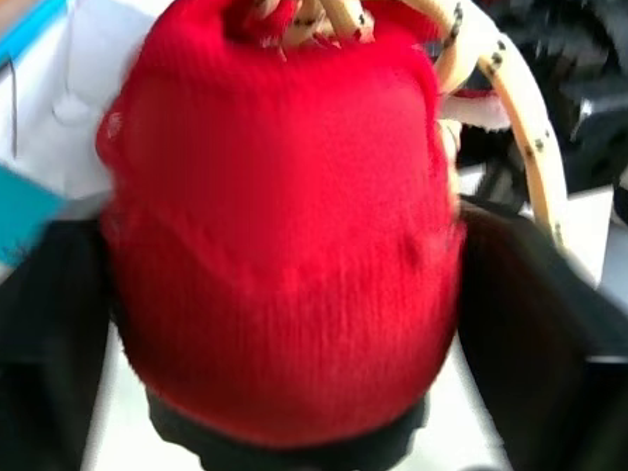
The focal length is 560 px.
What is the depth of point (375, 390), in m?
0.074
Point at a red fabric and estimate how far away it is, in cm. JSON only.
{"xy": [281, 236], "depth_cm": 6.9}
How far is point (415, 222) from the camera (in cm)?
7.4
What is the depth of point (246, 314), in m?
0.070
